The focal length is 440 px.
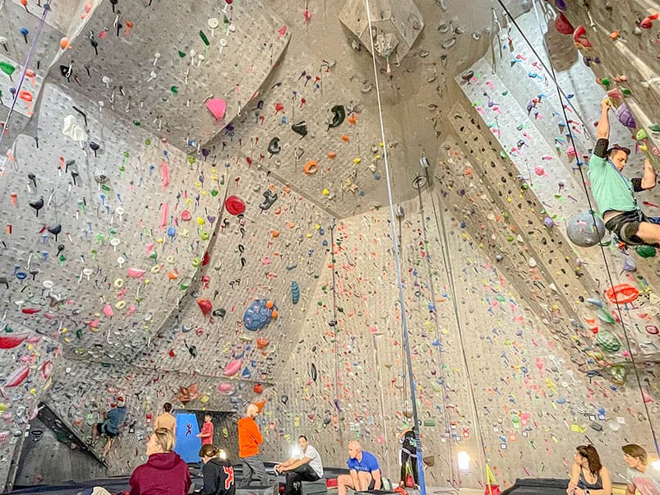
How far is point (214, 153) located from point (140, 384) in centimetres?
329

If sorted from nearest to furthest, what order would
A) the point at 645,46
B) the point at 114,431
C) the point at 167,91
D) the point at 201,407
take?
the point at 645,46 → the point at 167,91 → the point at 114,431 → the point at 201,407

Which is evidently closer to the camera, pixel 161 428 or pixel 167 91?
pixel 161 428

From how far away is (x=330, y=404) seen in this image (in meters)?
7.14

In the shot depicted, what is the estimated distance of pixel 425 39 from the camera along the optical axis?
4.87 meters

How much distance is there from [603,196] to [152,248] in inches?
182

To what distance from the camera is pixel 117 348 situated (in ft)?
18.5

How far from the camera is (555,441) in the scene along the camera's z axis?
16.9ft

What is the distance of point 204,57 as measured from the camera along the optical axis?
4675mm

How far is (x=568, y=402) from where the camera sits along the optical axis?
5092 mm

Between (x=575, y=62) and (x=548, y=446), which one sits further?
(x=548, y=446)

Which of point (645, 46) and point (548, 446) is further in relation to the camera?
point (548, 446)

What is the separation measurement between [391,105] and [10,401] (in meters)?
5.49

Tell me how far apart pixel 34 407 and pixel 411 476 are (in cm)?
443

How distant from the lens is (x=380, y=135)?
5.97 metres

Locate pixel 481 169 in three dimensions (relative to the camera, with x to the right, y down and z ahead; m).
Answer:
(1.86, -0.95, 5.29)

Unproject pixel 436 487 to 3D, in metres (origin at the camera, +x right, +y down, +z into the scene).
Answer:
(1.50, 3.35, 6.04)

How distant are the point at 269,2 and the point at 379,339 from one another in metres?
4.79

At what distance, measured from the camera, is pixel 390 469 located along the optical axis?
6461 millimetres

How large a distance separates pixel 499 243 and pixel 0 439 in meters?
6.10

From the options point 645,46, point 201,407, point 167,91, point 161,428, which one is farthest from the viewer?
point 201,407

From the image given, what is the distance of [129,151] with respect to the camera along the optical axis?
4871 millimetres

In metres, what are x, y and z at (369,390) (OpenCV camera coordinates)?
(0.62, 2.22, 6.79)
